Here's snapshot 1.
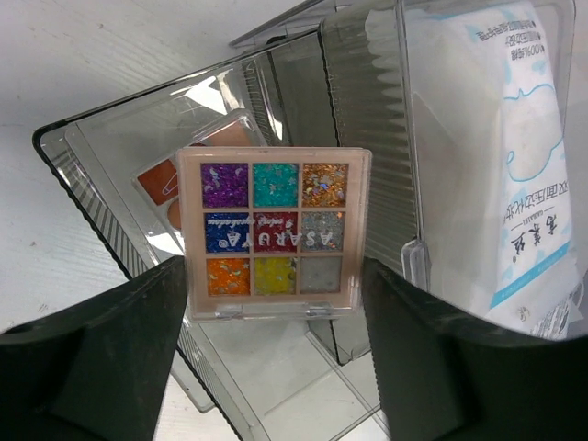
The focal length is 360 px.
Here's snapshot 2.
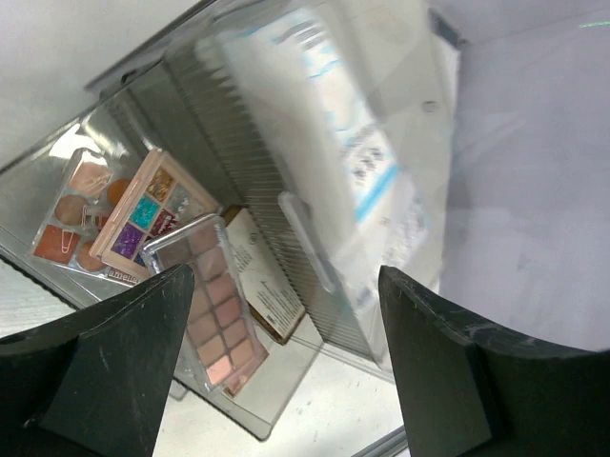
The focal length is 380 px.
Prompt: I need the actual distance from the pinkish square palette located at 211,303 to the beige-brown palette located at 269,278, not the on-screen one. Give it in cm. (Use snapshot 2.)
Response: 5.6 centimeters.

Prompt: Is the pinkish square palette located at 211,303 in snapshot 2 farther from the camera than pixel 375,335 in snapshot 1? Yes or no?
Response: Yes.

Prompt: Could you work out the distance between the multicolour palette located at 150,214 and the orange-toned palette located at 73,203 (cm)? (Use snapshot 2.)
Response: 4.1 centimeters.

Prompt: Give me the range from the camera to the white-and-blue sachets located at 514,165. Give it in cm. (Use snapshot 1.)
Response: 14.6 centimeters.

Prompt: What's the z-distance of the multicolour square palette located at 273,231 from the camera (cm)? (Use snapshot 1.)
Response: 13.2 centimeters.

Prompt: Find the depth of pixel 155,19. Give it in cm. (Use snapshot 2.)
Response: 29.7 centimeters.

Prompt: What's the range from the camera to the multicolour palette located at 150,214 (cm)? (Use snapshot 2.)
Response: 22.5 centimeters.

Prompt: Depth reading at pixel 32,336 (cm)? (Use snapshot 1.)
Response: 6.7 centimeters.

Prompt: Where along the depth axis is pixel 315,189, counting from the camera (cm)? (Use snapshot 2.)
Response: 21.2 centimeters.

